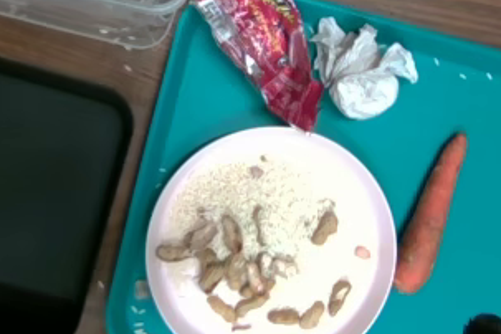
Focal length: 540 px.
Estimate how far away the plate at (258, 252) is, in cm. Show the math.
Real size ≈ 18.6 cm
Edge pixels: (146, 252), (396, 252)
Size in the image = 396 - 146 = 250 px
Distance = focal length · real size / size in the image = 540 · 18.6 / 250 = 40.2 cm
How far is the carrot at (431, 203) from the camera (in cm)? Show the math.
Real size ≈ 12.2 cm
Edge pixels: (406, 293), (449, 140)
Size in the image = √((449 - 406)² + (293 - 140)²) = 159 px
Distance = focal length · real size / size in the image = 540 · 12.2 / 159 = 41.4 cm
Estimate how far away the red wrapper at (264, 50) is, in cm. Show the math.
Real size ≈ 5.5 cm
Edge pixels: (239, 67), (302, 27)
Size in the image = √((302 - 239)² + (67 - 27)²) = 75 px
Distance = focal length · real size / size in the image = 540 · 5.5 / 75 = 39.6 cm
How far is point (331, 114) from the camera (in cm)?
41.5
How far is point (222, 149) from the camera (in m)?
0.396
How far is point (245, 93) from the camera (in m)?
0.411
